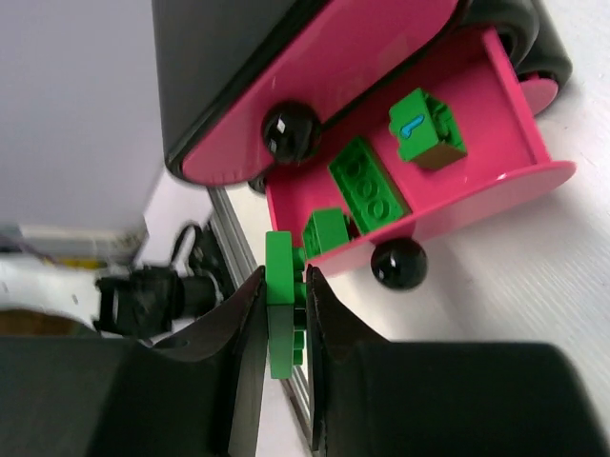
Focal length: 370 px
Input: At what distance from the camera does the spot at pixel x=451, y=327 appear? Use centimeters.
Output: 27 cm
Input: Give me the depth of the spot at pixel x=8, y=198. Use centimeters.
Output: 61 cm
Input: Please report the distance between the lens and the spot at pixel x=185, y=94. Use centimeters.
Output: 20 cm
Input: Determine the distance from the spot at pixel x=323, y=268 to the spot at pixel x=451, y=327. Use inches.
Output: 4 in
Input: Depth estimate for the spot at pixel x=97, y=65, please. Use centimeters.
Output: 51 cm
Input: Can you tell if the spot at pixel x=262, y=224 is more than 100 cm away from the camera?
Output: No
